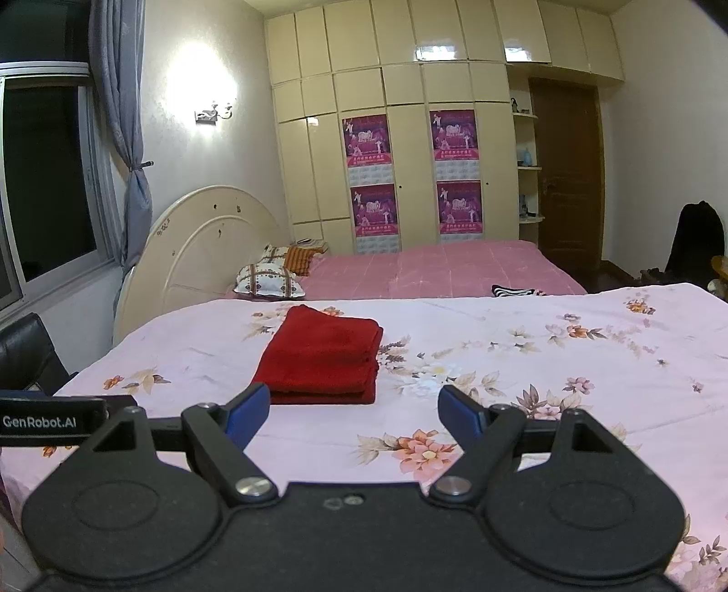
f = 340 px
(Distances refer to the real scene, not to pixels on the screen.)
**How far is the spot at pixel (299,294) located from the spot at pixel (607,201)? Tell me briefly.**
roughly 3.32 m

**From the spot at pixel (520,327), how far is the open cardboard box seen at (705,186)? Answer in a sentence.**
The camera can't see the open cardboard box from here.

**At which pixel can you see a pink bed, and how far away, in m?**
(455,269), 1.80 m

**For my depth test, please say which of the spot at pixel (373,329) and the spot at pixel (447,230) is the farther object. Tell me briefly.**
My answer is the spot at pixel (447,230).

